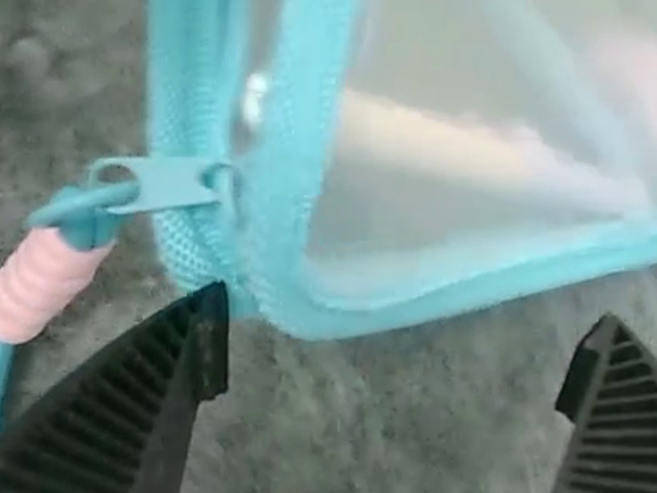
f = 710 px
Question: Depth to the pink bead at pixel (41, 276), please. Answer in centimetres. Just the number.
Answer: 13.5

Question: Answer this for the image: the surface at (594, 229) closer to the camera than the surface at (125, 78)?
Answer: No

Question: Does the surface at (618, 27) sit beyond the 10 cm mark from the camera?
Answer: Yes

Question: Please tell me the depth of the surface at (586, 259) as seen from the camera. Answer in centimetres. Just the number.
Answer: 20.5

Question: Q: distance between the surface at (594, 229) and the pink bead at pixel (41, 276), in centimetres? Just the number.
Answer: 15.2

